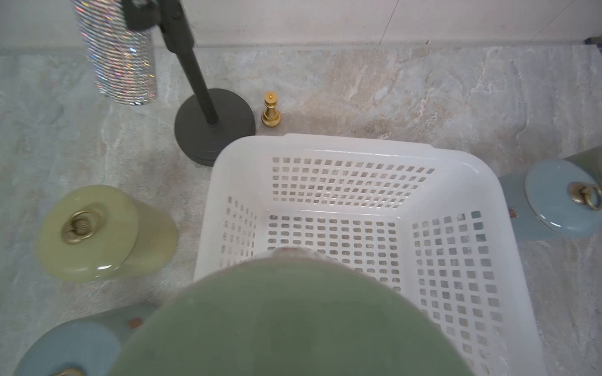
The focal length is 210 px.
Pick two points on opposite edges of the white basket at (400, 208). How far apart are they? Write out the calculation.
Actual size ≈ 27.8 cm
Edge pixels: (211, 176), (525, 281)
Apparent size = √((525 - 211)² + (281 - 176)²) = 331 px
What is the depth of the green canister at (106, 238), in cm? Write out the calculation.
Actual size ≈ 7.7 cm
Edge pixels: (101, 185), (111, 279)
Apparent size = √((111 - 101)² + (279 - 185)²) = 95 px
Depth = focal length · actual size / apparent size = 210 · 7.7 / 95 = 17.0 cm
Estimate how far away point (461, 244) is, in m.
0.22
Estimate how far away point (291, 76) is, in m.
0.33
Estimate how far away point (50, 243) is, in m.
0.17
